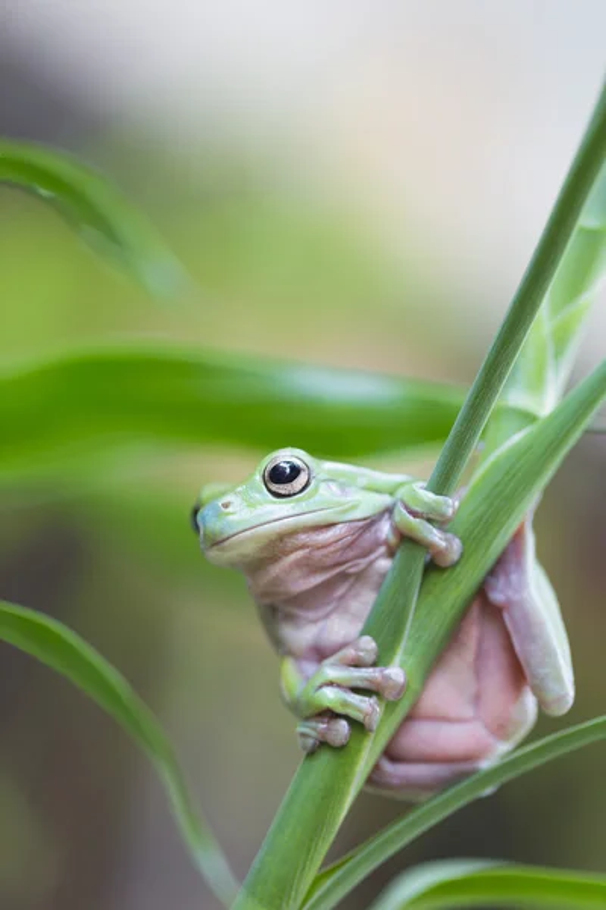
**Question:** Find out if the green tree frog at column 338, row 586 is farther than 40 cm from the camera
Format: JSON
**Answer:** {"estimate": false}

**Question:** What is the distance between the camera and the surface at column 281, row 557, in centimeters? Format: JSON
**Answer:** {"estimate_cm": 22.7}

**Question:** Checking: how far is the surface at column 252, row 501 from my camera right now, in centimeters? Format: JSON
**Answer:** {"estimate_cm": 22.7}

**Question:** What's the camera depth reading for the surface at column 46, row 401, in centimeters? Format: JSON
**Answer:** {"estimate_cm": 20.4}

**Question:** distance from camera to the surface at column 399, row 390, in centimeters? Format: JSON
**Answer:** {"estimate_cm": 20.8}

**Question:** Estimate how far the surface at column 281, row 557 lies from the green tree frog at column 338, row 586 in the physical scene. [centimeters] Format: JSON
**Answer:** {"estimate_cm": 1.0}

